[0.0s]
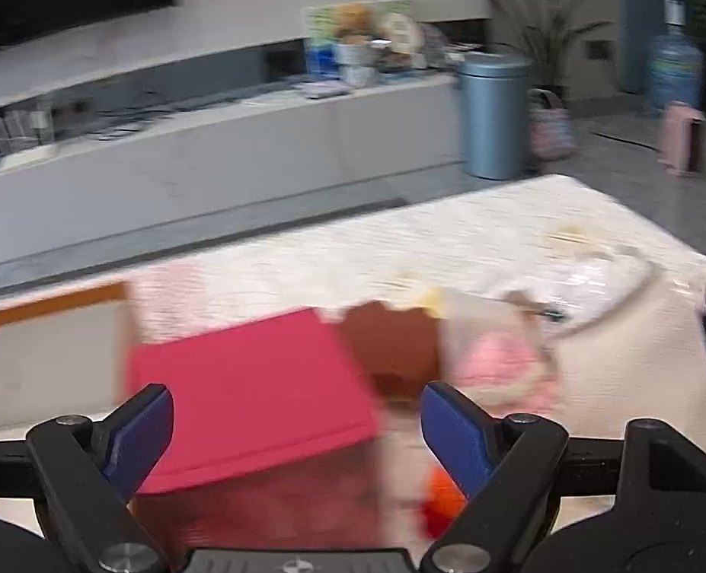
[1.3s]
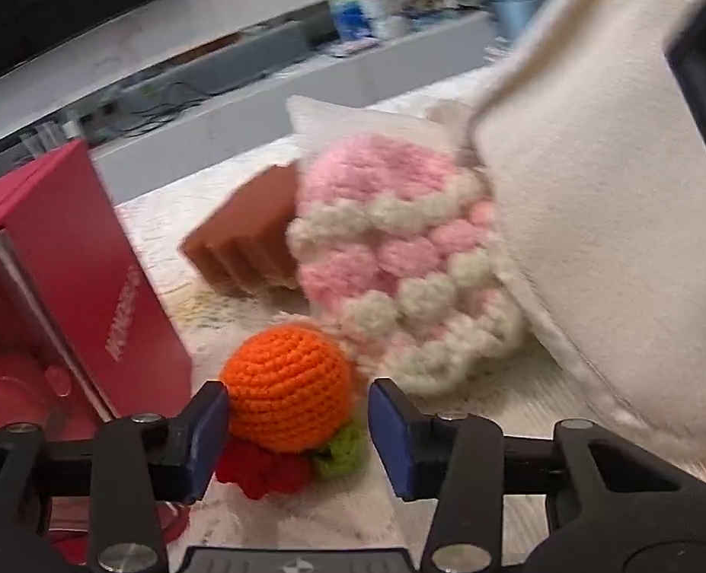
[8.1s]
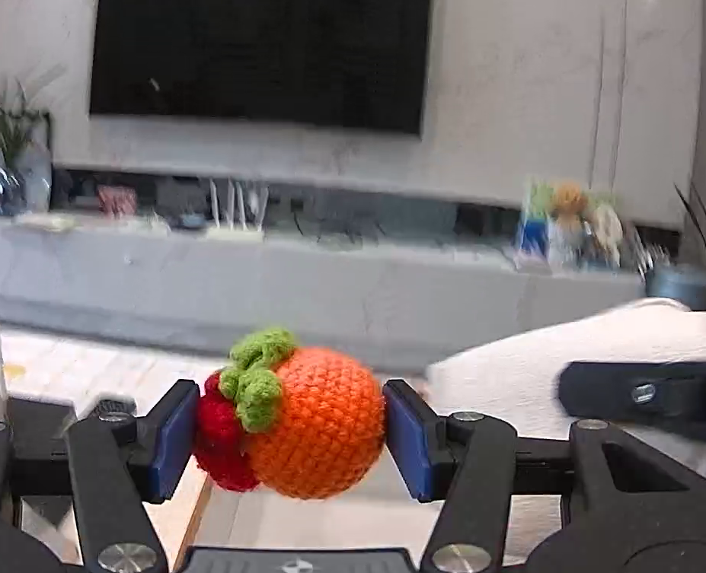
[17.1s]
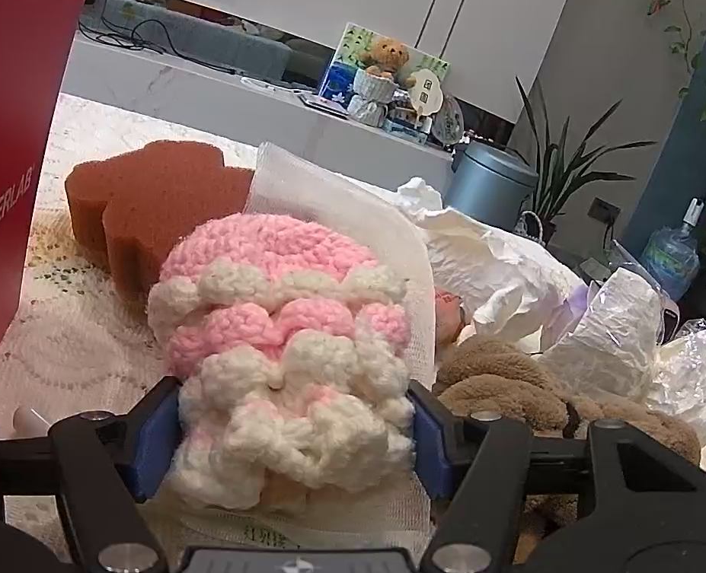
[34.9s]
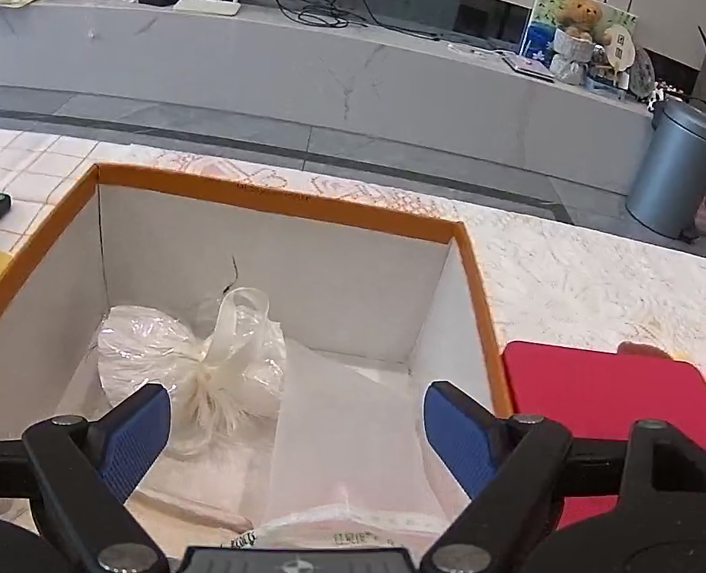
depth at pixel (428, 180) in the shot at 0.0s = 183.3 cm
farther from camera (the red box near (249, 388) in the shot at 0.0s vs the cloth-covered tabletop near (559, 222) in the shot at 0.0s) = the cloth-covered tabletop
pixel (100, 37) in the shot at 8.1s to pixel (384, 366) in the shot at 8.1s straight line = 147.2 cm
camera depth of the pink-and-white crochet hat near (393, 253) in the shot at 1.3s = 18.6 cm
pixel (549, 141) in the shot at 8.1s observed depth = 193.1 cm
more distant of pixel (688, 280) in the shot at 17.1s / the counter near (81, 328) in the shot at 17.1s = pixel (688, 280) in the shot at 17.1s
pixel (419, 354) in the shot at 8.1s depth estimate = 183.0 cm
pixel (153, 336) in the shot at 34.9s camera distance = 28.1 cm
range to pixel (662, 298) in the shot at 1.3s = 14.9 cm
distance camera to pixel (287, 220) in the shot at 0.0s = 168.0 cm
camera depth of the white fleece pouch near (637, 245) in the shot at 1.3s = 15.5 cm
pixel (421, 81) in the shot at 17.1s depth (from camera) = 176.7 cm
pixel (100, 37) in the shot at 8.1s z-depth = 171.9 cm
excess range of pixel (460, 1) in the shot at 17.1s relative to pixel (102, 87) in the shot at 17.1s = 31.3 cm
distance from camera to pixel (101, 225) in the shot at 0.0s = 166.9 cm
